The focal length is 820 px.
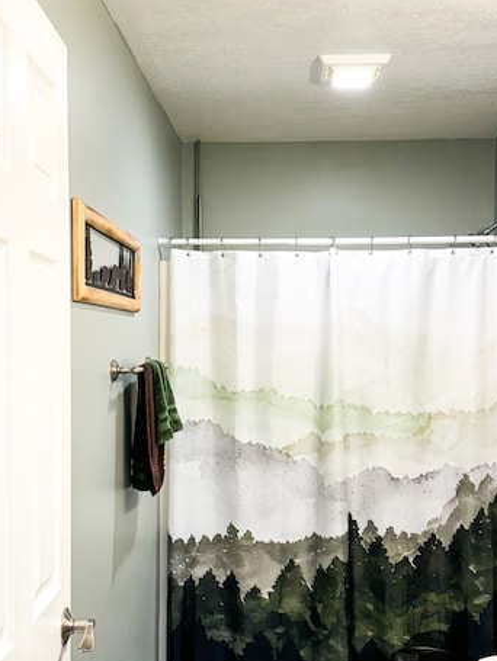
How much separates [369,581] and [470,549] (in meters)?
0.42

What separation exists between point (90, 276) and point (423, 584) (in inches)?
77.9

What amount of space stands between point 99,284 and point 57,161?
802mm

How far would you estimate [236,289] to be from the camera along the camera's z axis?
3.32 m

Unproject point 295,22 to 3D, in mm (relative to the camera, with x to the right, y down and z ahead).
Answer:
(144, -938, 2566)

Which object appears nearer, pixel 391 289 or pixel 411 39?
pixel 411 39

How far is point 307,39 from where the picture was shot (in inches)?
107

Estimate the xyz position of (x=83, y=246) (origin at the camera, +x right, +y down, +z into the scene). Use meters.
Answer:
(-0.41, -0.21, 2.06)

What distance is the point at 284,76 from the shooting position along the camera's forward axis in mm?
3060

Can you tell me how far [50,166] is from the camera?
1459mm

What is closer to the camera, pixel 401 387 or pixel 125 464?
pixel 125 464

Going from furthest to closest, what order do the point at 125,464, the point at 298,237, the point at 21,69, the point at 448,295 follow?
the point at 298,237 > the point at 448,295 > the point at 125,464 > the point at 21,69

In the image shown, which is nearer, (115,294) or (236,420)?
(115,294)

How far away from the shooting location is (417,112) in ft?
11.7

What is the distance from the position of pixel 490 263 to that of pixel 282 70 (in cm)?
110

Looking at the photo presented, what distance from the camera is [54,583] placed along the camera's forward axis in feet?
4.73

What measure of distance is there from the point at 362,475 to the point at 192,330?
35.6 inches

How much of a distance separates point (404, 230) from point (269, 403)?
123 centimetres

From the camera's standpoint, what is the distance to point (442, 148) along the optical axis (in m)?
3.97

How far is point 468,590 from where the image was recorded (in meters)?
3.28

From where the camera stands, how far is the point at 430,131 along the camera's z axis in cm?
384

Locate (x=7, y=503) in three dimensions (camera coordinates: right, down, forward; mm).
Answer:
(-353, 254, 1195)

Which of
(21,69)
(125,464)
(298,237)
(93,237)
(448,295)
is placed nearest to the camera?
(21,69)
